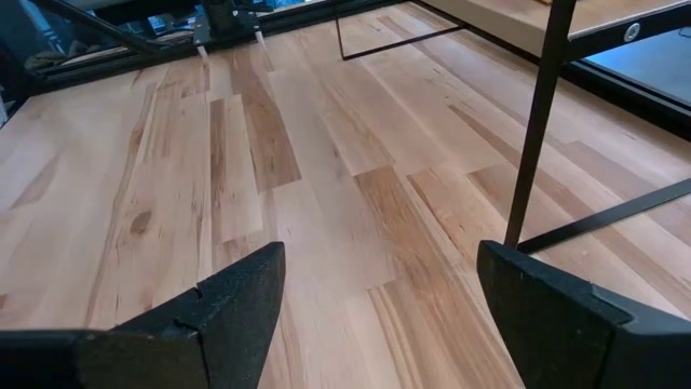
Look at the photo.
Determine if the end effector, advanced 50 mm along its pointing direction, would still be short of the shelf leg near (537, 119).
Yes.
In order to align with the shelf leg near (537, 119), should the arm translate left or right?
Right.
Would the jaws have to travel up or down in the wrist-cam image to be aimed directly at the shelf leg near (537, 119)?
Up.
